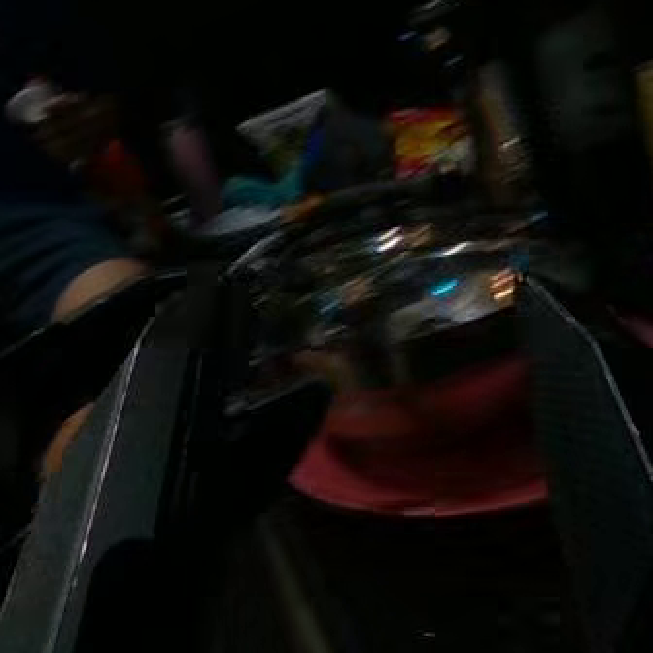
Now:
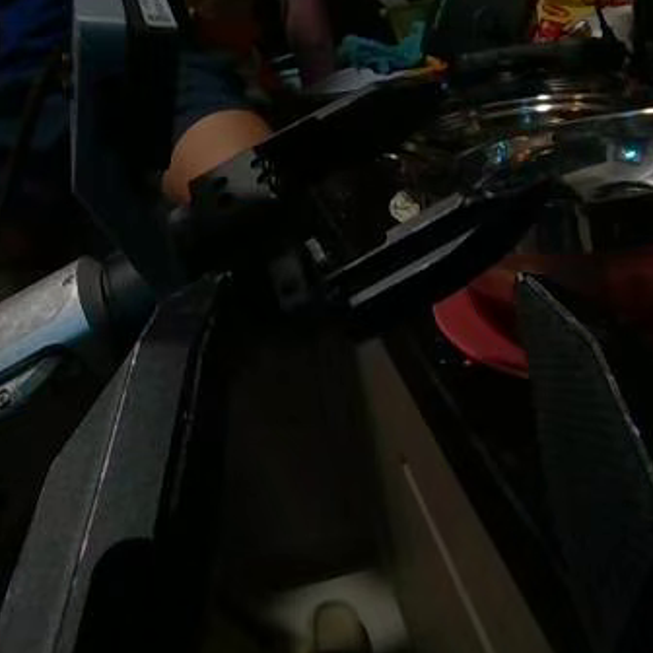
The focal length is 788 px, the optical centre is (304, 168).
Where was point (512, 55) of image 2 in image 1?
[373, 192]
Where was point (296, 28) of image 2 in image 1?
[183, 171]
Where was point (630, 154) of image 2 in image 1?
[442, 291]
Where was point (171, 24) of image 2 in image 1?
moved
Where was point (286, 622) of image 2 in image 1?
out of view
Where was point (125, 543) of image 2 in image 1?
on the gripper
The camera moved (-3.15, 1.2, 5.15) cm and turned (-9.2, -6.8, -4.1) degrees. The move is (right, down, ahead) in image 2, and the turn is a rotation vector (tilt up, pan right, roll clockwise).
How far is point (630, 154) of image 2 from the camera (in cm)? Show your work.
Same point in image 1: (442, 291)
Lens distortion: small
Without the rotation = (442, 291) rotated by (9.2, 6.8, 4.1) degrees = (534, 178)
Shift in x = 534 − 630 = -96 px
Pixels from centre = 534 − 304 = 230 px
Depth = (focal length × move right − pixels from centre × move ahead) ÷ shift = (788 × (-3.15) − 230 × 5.15) ÷ (-96) = (-2482.2 − 1184.5) ÷ (-96) = -3666.7 ÷ (-96) = 38.2 cm
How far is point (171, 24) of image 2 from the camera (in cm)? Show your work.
Same point in image 1: it moved, so can't triangulate
Estimated depth ≈ 23.6 cm
